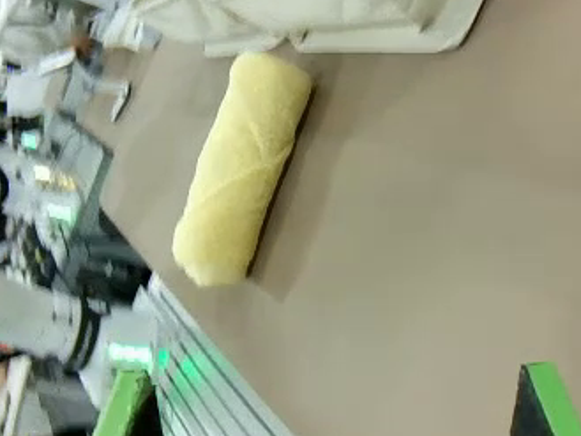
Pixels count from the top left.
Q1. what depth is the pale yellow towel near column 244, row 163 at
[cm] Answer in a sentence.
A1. From the viewpoint of this photo, the pale yellow towel near column 244, row 163 is 58.1cm away.

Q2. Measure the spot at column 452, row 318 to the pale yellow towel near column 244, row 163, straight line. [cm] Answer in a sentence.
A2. A straight line from the spot at column 452, row 318 to the pale yellow towel near column 244, row 163 would be 27.0cm long.

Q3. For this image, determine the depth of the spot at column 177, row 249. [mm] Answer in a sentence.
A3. Relative to the camera, the spot at column 177, row 249 sits at a depth of 595mm.

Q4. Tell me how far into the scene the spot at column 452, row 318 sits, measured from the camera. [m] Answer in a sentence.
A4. The spot at column 452, row 318 lies at roughly 0.379m from the camera.

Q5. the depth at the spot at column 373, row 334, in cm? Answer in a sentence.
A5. From where the picture was taken, the spot at column 373, row 334 is about 43.6cm away.

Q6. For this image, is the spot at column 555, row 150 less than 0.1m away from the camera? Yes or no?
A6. No.

